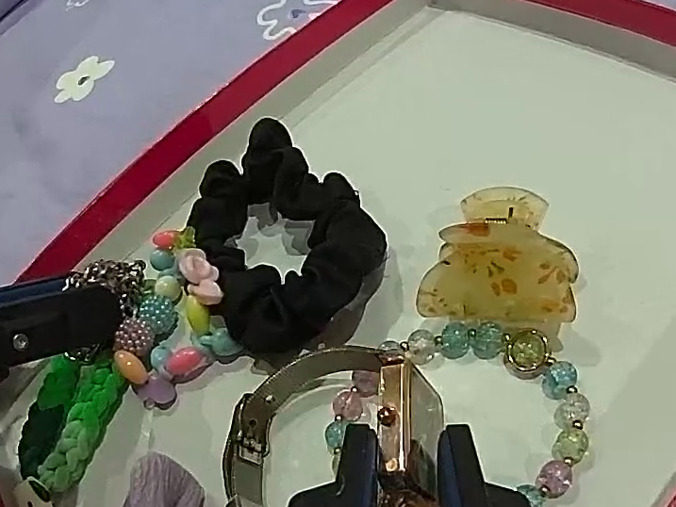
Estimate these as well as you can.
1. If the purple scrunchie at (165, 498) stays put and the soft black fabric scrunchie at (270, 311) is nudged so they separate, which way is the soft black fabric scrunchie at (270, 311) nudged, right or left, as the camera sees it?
right
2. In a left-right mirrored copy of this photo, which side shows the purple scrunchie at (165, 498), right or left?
right
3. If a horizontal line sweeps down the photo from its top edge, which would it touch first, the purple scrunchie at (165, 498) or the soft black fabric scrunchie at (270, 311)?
the soft black fabric scrunchie
